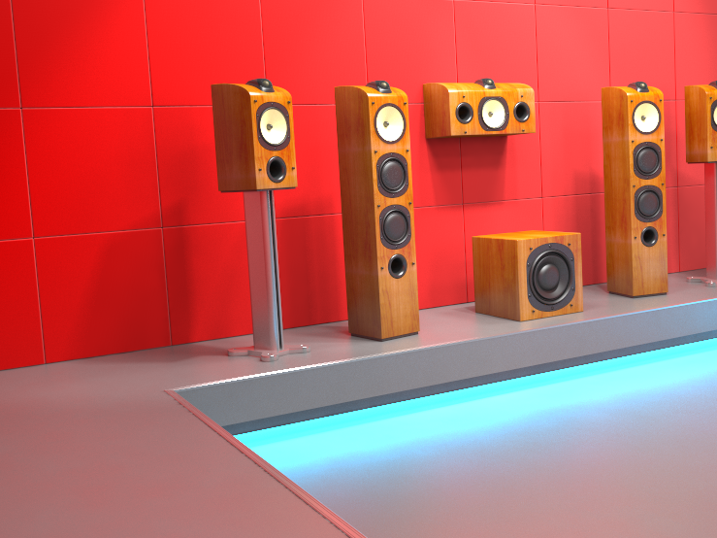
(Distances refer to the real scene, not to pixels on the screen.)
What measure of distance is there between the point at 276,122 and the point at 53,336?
1.23m

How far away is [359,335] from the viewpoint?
3.61 meters

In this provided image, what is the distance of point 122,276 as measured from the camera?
11.7ft

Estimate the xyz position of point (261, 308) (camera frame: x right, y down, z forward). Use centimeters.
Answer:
(-37, 15, 335)

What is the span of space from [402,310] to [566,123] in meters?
1.66

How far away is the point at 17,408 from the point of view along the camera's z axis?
2.79 m

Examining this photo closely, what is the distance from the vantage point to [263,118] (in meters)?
3.20

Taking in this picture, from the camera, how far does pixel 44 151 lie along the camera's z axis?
11.1ft

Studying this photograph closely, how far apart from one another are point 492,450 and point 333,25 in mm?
2078

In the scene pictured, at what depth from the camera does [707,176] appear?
4464 millimetres

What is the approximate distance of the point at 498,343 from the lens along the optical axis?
136 inches

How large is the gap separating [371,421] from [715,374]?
4.99 ft

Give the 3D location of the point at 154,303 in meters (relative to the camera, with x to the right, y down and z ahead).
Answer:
(-0.85, 0.14, 3.63)

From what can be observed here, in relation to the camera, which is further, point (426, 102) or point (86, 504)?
point (426, 102)

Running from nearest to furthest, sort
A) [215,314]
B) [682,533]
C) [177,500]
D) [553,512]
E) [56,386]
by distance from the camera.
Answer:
[177,500]
[682,533]
[553,512]
[56,386]
[215,314]

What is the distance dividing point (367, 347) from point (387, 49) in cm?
149

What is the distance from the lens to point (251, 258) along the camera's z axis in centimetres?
336

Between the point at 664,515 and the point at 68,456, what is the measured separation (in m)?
1.55

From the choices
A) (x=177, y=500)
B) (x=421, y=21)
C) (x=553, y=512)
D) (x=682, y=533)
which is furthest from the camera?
(x=421, y=21)

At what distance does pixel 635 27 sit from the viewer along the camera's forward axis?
4.71 metres

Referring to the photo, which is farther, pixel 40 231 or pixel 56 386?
pixel 40 231

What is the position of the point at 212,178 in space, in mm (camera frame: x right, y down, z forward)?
(-621, -388, 3701)

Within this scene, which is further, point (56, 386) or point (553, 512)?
point (56, 386)
